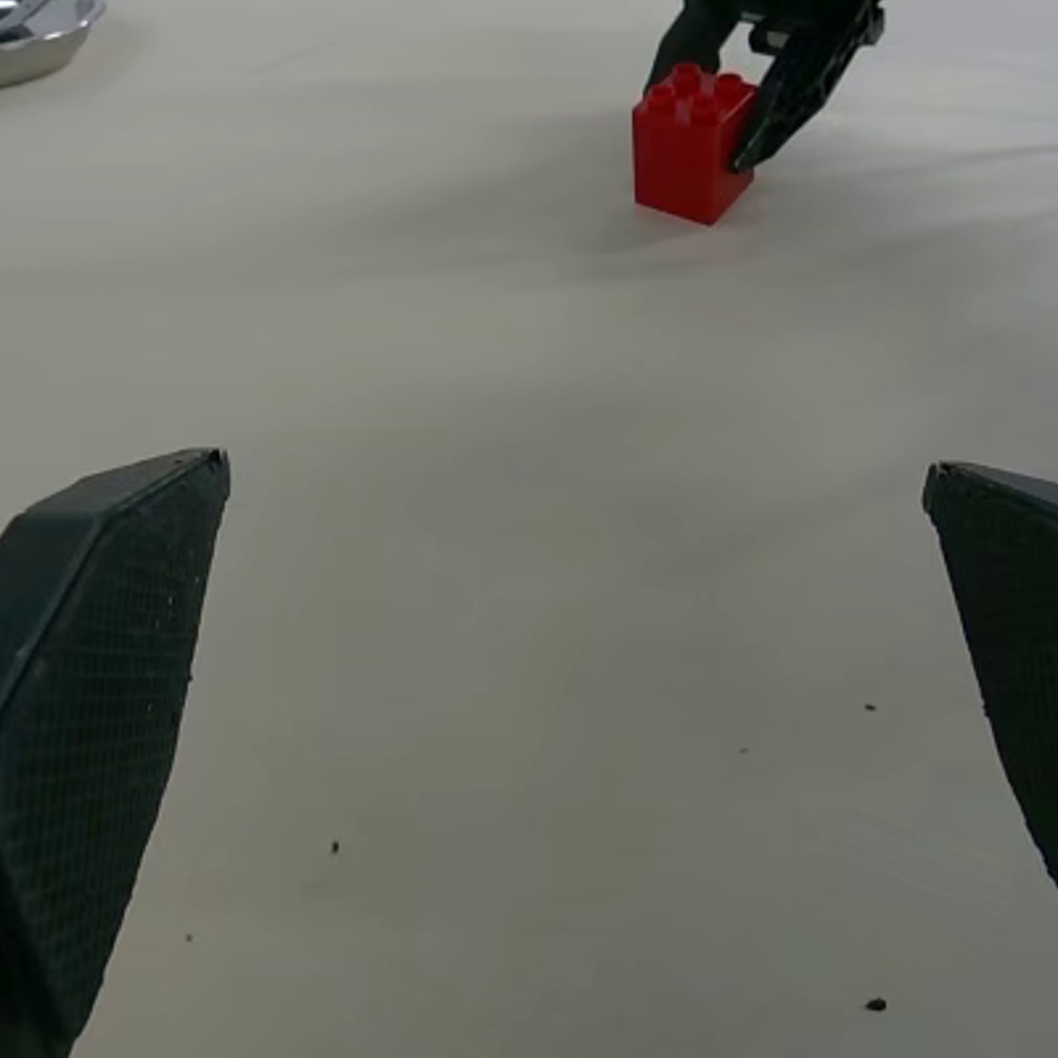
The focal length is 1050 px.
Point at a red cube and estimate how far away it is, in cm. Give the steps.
Pixel: (691, 120)
Edge pixels: (690, 220), (695, 67)
Size in pixels = √((695 − 690)² + (220 − 67)²) = 153 px
True size ≈ 5.2 cm
Depth = focal length × true size ÷ size in pixels = 1050 × 5.2 ÷ 153 = 35.7 cm
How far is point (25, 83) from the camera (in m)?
0.499
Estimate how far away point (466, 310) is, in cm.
31.2
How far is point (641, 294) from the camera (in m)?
0.318
